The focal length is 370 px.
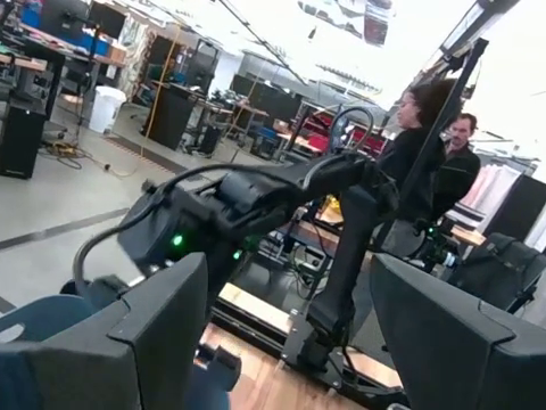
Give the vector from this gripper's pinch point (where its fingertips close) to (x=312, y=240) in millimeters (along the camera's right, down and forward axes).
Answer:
(177, 149, 1639)

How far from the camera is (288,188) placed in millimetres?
398

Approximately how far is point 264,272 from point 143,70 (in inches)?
162.52

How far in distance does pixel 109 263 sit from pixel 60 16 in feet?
9.815

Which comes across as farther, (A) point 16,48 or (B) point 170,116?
(B) point 170,116

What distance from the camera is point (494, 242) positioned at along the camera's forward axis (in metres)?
2.370

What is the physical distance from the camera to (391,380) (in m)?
0.809

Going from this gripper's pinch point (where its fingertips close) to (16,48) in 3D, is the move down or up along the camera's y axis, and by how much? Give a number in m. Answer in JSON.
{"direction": "up", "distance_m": 1.514}

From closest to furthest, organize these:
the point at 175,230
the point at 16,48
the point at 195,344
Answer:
the point at 195,344
the point at 175,230
the point at 16,48

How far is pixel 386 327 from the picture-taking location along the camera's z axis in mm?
95

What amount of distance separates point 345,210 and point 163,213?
0.345 m

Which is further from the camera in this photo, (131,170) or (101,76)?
(101,76)

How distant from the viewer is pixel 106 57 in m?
4.858

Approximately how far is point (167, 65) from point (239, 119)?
132.9 cm

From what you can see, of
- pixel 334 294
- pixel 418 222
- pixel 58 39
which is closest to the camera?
pixel 334 294

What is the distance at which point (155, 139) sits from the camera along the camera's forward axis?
226.75 inches

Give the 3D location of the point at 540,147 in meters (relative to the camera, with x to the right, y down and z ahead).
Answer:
(3.262, -0.699, 4.575)

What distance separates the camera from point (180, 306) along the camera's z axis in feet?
0.252

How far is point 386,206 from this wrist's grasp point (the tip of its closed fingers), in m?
0.480

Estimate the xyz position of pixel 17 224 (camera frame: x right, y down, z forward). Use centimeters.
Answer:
(-172.9, 13.5, 240.9)

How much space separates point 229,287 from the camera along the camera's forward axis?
0.911 metres

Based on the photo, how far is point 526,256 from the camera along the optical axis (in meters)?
2.123

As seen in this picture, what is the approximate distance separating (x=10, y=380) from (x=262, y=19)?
5.909m

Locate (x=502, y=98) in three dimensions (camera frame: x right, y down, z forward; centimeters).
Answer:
(279.6, -129.8, 457.5)

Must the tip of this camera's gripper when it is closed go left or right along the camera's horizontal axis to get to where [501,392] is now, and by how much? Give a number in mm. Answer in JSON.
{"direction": "right", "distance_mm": 30}

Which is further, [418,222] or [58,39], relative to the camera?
[58,39]

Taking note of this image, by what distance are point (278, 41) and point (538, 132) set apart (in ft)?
11.691
